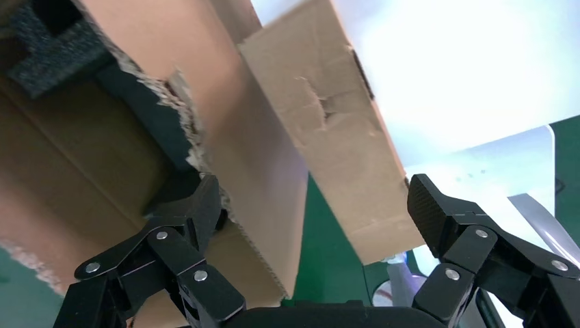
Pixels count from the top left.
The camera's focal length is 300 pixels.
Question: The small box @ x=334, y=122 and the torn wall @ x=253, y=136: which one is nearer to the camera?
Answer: The small box.

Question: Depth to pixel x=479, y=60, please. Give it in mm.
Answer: ~370 millimetres.

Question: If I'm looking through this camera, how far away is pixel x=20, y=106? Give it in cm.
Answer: ~40.1 centimetres.

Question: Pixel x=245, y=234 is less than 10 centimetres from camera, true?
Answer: No.

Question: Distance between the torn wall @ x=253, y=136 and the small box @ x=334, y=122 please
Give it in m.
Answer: ~0.187 metres.

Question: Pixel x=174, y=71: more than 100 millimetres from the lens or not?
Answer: Yes.

